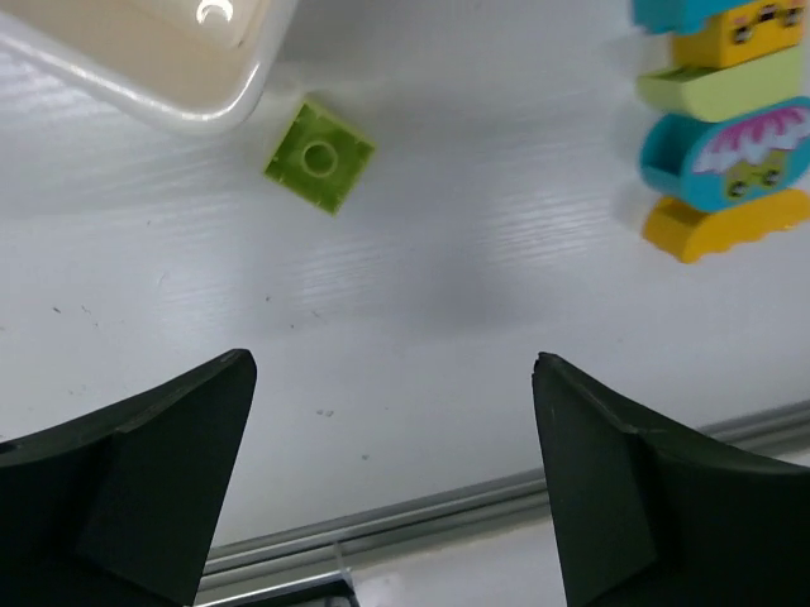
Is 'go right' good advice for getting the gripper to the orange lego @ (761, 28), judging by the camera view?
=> yes
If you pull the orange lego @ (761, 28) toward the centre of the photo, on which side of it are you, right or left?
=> left
